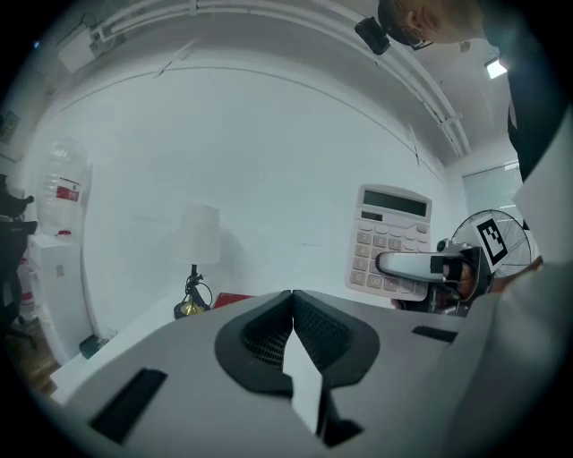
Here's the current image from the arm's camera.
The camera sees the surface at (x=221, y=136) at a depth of 548mm.
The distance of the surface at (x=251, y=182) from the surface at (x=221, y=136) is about 292mm.
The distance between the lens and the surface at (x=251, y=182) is 574mm.
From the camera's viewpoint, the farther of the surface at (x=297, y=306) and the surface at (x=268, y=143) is the surface at (x=268, y=143).
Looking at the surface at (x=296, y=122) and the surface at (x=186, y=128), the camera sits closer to the surface at (x=186, y=128).
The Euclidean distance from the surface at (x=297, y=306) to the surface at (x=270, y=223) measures 502mm.
